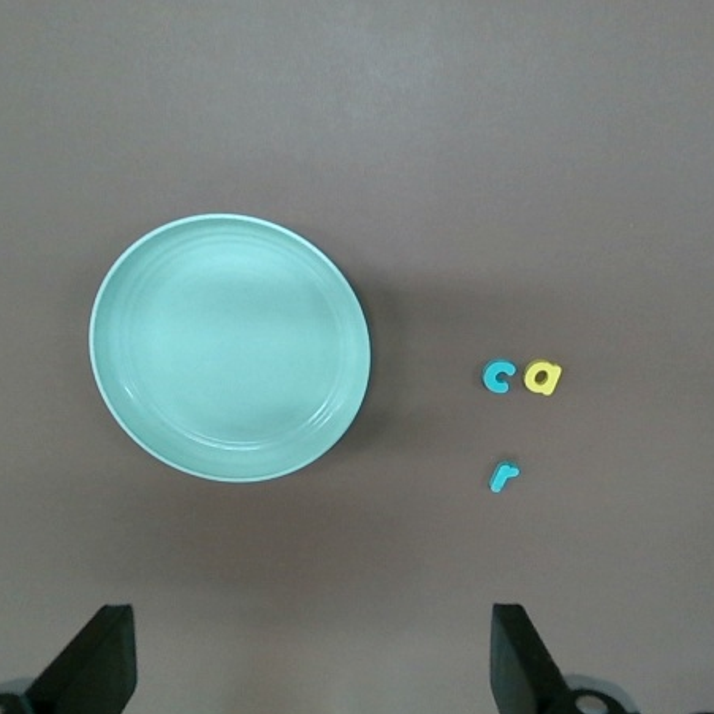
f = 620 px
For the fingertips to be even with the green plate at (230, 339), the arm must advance 11.6 in.
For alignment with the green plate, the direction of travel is left.
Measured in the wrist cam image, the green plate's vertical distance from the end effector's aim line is 2.8 in up.
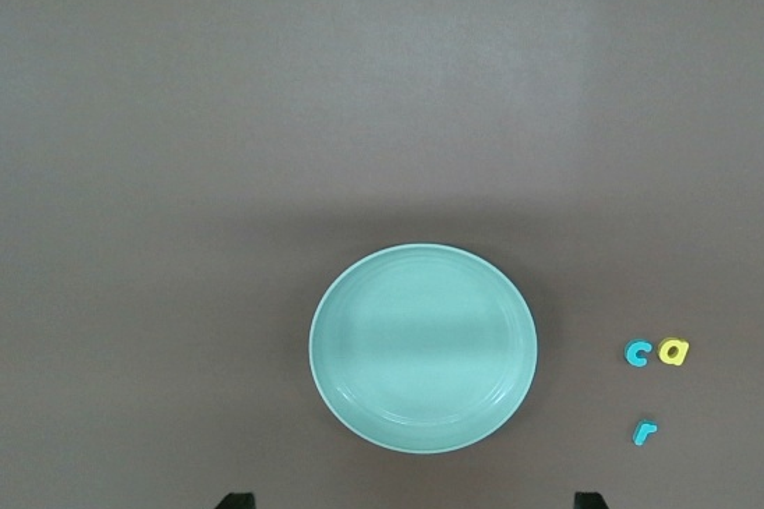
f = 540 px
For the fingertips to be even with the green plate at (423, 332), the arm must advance 12.7 in.
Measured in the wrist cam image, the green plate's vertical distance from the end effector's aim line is 0.2 in up.
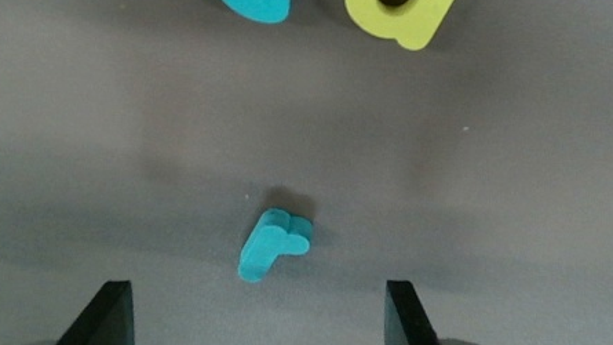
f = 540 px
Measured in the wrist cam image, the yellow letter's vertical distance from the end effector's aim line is 3.3 in up.
